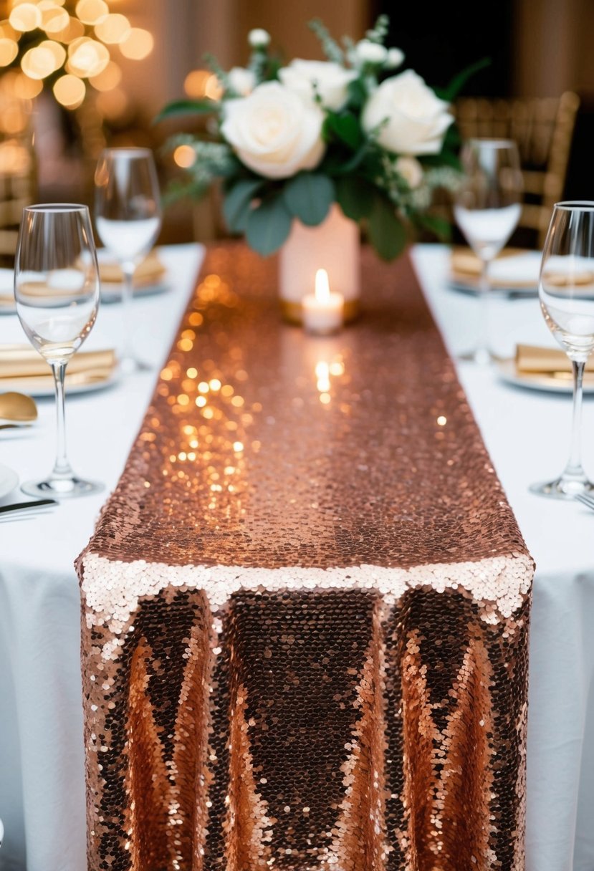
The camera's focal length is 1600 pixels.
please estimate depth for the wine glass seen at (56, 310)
122.0 centimeters
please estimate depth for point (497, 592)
111.5 centimeters
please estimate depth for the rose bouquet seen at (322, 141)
156.0 centimeters
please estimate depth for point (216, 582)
111.3 centimeters
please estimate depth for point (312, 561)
113.7 centimeters
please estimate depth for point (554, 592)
114.2 centimeters
